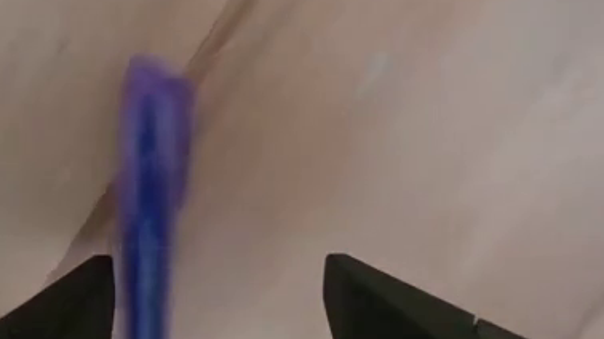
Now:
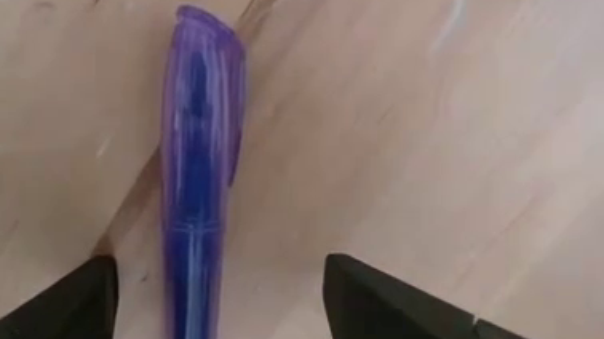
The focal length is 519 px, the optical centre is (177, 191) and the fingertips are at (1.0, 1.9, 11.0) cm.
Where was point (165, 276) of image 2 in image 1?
[123, 287]
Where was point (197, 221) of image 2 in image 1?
[151, 240]
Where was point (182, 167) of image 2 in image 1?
[136, 195]
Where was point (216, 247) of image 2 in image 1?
[168, 261]
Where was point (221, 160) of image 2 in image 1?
[170, 190]
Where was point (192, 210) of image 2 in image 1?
[146, 231]
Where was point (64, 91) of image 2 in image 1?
[33, 125]
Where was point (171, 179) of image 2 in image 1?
[127, 205]
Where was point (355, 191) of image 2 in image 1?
[295, 207]
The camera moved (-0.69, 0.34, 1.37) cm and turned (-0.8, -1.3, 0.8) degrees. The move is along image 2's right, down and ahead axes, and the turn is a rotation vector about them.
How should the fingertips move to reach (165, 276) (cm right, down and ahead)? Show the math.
In image 1: (123, 287)
Lens distortion: small
Without the rotation = (123, 287) rotated by (0.8, 1.3, -0.8) degrees = (136, 280)
Parallax in x = 136 - 165 = -29 px
Pixels from centre = 136 - 177 = -41 px
Depth = (focal length * move right - pixels from centre * move ahead) / parallax = (519 * (-0.69) - (-41) * 1.37) / (-29) = (-358.11 - (-56.17)) / (-29) = -301.94 / (-29) = 10.4 cm
Right of the camera = (x - centre x) * depth / focal length = (165 - 177) * 10.4 / 519 = -0.2 cm
Down from the camera = (y - centre y) * depth / focal length = (276 - 191) * 10.4 / 519 = 1.7 cm
From the fingertips = (right, down, depth) - fingertips = (-0.2, 1.7, 10.4) - (1.0, 1.9, 11.0) = (-1.2, -0.2, -0.6) cm
Is that point where the fingertips would close? yes
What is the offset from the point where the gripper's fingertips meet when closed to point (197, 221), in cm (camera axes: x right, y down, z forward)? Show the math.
In image 1: (151, 240)
Lens distortion: small
Without the rotation = (151, 240) rotated by (0.8, 1.3, -0.8) degrees = (163, 233)
Parallax in x = 163 - 197 = -34 px
Pixels from centre = 163 - 177 = -14 px
Depth = (focal length * move right - pixels from centre * move ahead) / parallax = (519 * (-0.69) - (-14) * 1.37) / (-34) = (-358.11 - (-19.18)) / (-34) = -338.93 / (-34) = 10.0 cm
Right of the camera = (x - centre x) * depth / focal length = (197 - 177) * 10.0 / 519 = 0.4 cm
Down from the camera = (y - centre y) * depth / focal length = (221 - 191) * 10.0 / 519 = 0.6 cm
From the fingertips = (right, down, depth) - fingertips = (0.4, 0.6, 10.0) - (1.0, 1.9, 11.0) = (-0.6, -1.3, -1.0) cm
Is that point where the fingertips would close? maybe
